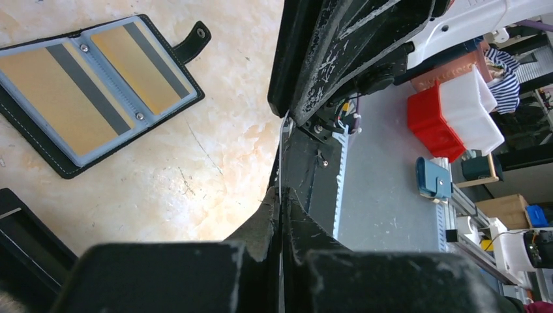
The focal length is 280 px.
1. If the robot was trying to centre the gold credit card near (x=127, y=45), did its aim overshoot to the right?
Yes.
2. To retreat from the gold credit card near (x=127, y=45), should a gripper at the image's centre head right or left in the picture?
Right.
